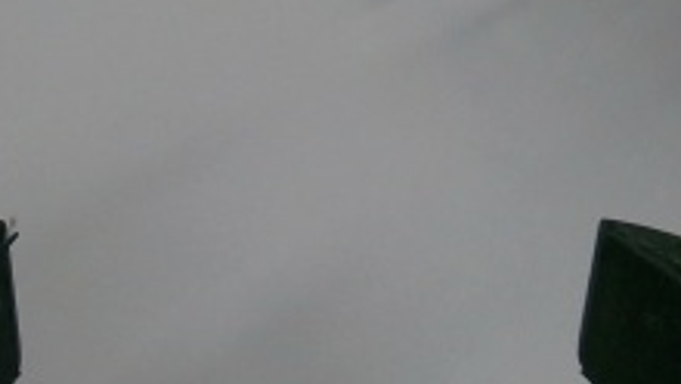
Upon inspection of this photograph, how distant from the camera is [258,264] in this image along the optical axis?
199 millimetres

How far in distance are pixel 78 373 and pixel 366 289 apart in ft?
0.277

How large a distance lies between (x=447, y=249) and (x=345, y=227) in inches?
1.25

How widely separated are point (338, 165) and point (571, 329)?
8.6 centimetres

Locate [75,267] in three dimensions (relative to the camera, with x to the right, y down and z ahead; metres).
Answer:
(-0.078, 0.022, 0.188)

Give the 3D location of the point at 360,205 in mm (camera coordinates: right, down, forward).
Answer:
(6, 5, 220)

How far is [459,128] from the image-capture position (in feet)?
0.820

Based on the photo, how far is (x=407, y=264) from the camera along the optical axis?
208 millimetres

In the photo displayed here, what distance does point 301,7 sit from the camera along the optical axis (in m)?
0.283

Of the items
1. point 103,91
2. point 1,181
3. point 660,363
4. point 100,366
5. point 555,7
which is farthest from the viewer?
point 555,7

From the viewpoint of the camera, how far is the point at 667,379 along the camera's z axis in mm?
86

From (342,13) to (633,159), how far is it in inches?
4.80

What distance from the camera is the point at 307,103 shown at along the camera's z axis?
247 millimetres

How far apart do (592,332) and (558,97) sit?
0.603ft

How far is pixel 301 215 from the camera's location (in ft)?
0.701

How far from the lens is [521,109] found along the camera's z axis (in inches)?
10.28

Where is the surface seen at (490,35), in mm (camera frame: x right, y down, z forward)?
(59, -63, 287)

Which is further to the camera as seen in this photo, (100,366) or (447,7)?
(447,7)

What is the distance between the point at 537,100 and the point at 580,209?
0.168 ft

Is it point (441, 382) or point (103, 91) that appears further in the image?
point (103, 91)

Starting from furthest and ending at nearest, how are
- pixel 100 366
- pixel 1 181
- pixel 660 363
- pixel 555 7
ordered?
pixel 555 7 > pixel 1 181 > pixel 100 366 > pixel 660 363

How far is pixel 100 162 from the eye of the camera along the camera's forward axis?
21.4 cm

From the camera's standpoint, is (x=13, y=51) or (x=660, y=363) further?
(x=13, y=51)
